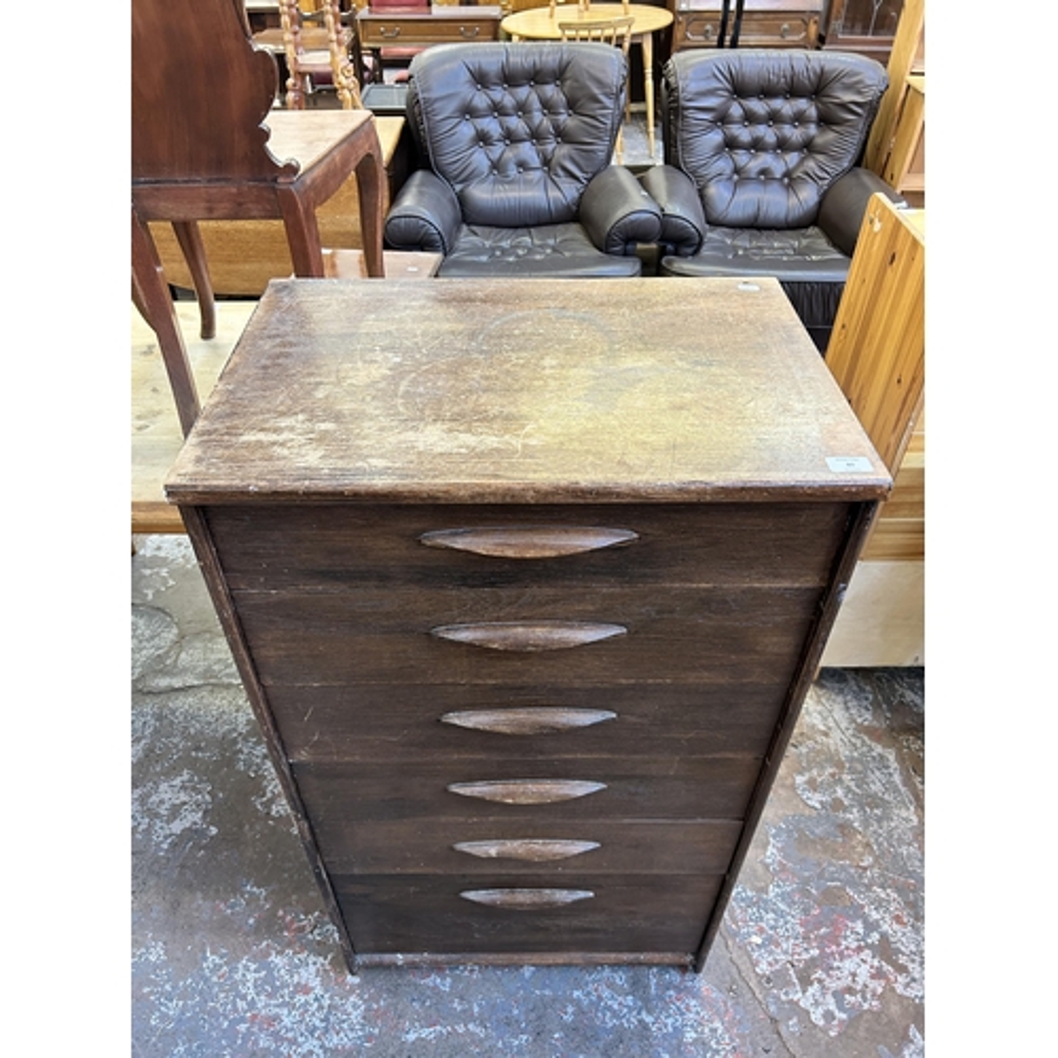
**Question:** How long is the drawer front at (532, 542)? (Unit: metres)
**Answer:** 0.592 metres

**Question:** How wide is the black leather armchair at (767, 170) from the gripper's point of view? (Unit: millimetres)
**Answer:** 862 millimetres

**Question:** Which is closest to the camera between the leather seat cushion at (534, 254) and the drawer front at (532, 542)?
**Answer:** the drawer front

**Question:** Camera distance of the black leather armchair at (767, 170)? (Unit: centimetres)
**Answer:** 303.0 centimetres

